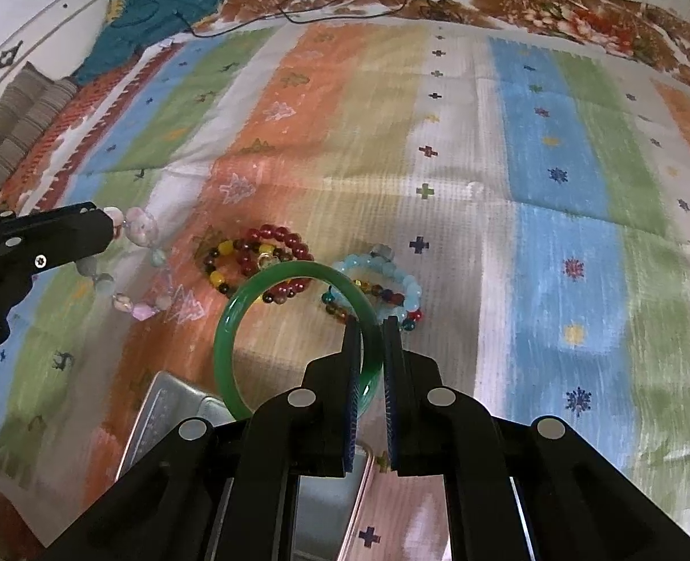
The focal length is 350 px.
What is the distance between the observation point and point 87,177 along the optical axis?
39.8cm

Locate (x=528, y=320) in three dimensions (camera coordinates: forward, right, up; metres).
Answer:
(0.244, 0.140, -0.033)

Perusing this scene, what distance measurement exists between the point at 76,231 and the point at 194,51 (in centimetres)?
63.4

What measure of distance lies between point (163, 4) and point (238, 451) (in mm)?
974

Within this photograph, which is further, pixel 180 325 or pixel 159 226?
pixel 159 226

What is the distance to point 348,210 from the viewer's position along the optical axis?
31.2 centimetres

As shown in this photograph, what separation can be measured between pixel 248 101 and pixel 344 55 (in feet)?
0.53

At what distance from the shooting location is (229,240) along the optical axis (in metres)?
0.31

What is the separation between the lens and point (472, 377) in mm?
230

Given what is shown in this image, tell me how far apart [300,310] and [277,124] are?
0.24m

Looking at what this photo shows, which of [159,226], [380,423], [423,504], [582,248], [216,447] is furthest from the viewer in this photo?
[159,226]

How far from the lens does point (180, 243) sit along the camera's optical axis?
315 millimetres

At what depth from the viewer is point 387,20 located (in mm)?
493

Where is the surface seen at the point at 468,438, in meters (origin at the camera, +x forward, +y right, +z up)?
(0.064, 0.025, -0.033)

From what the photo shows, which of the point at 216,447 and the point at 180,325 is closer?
the point at 216,447

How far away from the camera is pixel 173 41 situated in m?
0.58

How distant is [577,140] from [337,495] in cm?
43.1

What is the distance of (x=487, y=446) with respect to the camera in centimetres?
6.1

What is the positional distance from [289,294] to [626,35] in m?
0.82

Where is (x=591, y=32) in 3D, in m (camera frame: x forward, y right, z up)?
(0.442, 0.492, 0.494)

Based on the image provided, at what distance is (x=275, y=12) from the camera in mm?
566

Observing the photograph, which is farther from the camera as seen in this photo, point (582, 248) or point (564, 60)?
point (564, 60)

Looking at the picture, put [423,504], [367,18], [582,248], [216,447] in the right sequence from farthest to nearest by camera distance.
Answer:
1. [367,18]
2. [582,248]
3. [423,504]
4. [216,447]
